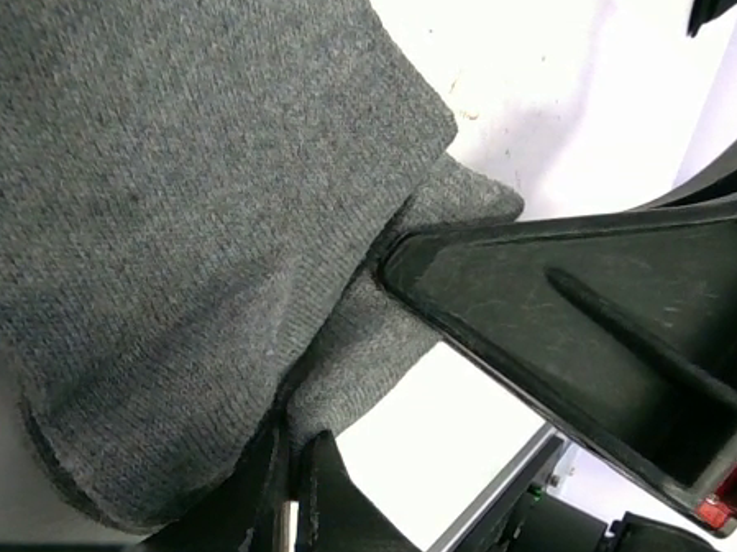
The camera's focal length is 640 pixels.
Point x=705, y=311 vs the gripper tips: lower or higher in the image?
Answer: higher
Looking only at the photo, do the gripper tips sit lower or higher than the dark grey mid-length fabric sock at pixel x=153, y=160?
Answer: lower
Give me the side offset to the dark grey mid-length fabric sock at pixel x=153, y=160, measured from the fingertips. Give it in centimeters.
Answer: left: 2 cm
